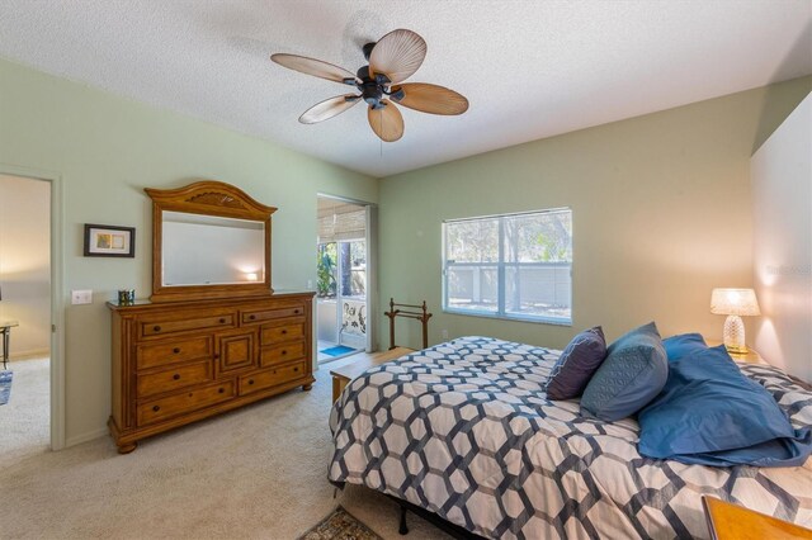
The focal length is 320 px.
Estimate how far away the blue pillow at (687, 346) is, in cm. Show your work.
Edges: (665, 352), (702, 335)
Real size ≈ 21.9 cm
Apparent size = √((702 - 665)² + (352 - 335)²) = 41 px
Depth = focal length · real size / apparent size = 320 · 21.9 / 41 = 170.9 cm
